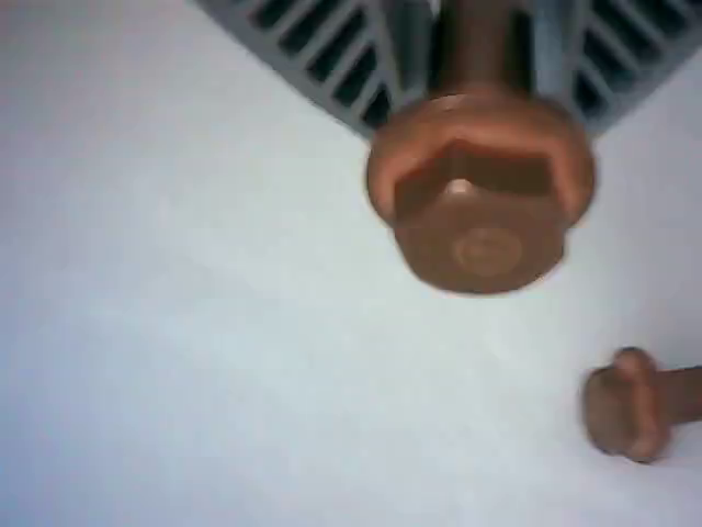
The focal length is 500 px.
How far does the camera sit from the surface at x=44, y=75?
0.193 meters.

